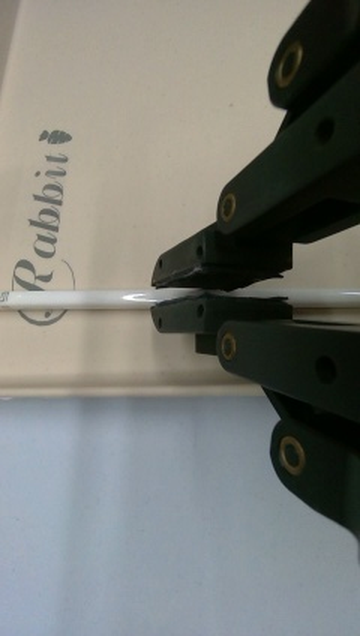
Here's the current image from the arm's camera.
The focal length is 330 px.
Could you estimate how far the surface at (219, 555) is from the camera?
9.3 cm
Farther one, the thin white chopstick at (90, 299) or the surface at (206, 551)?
the thin white chopstick at (90, 299)
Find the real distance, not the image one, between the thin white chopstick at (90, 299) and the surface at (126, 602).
9.8 cm
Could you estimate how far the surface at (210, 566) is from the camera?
9.3 cm
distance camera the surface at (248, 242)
7.8 cm
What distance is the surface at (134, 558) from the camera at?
9.9 cm
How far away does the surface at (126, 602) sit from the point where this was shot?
9.6 cm
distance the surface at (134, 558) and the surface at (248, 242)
9.9 cm
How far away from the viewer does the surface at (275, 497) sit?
9.4 cm
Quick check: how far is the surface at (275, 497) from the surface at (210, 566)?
2.7 cm
